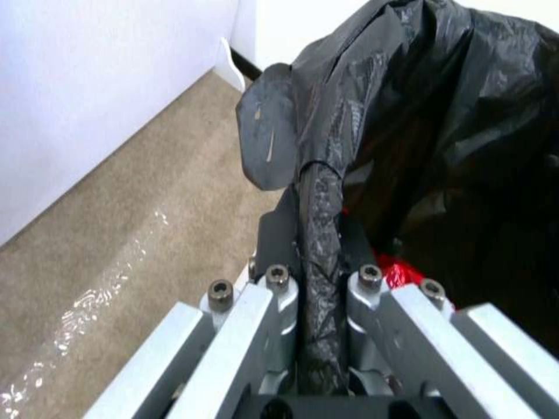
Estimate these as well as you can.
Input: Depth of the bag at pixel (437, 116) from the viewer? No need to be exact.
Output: 0.17 meters
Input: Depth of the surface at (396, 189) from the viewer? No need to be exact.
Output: 0.20 meters
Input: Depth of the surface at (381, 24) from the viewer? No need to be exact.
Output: 0.12 meters
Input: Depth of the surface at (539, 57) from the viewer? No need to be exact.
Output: 0.16 meters
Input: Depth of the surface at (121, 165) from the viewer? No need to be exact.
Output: 0.70 meters
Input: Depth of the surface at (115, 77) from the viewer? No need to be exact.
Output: 0.60 meters
